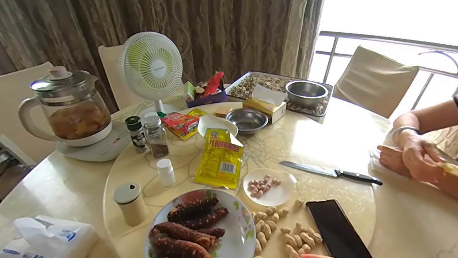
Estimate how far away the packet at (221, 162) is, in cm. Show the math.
Opposite edges: (227, 130), (213, 187)
Real span parallel to the image plane ≈ 15.7 cm
Apparent span = √((227 - 213)² + (187 - 130)²) = 59 px
Focal length ≈ 210 px
Distance = focal length × real span / apparent span = 210 × 15.7 / 59 = 55.9 cm
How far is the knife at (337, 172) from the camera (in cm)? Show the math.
Opposite edges: (279, 163), (381, 181)
Real span parallel to the image plane ≈ 27.3 cm
Apparent span = √((381 - 279)² + (181 - 163)²) = 104 px
Distance = focal length × real span / apparent span = 210 × 27.3 / 104 = 55.1 cm
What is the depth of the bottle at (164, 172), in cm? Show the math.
Opposite edges: (162, 158), (169, 186)
Real span parallel to the image plane ≈ 7.1 cm
Apparent span = √((169 - 162)² + (186 - 158)²) = 29 px
Distance = focal length × real span / apparent span = 210 × 7.1 / 29 = 51.4 cm
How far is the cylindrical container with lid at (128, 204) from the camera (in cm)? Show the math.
Opposite edges: (122, 183), (142, 221)
Real span parallel to the image plane ≈ 9.0 cm
Apparent span = √((142 - 122)² + (221 - 183)²) = 43 px
Distance = focal length × real span / apparent span = 210 × 9.0 / 43 = 44.0 cm
